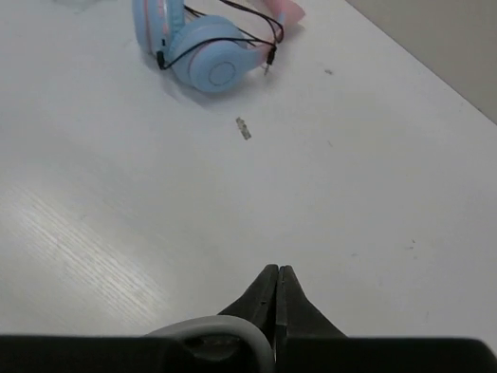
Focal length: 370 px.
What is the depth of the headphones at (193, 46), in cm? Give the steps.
Actual size ≈ 15.8 cm
Opposite edges: (139, 46), (276, 46)
Apparent size = 276 − 139 = 137 px
Depth = focal length × actual size / apparent size = 370 × 15.8 / 137 = 42.7 cm
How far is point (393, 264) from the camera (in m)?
0.460
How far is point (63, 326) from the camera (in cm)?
33.5
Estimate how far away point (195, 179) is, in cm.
41.9
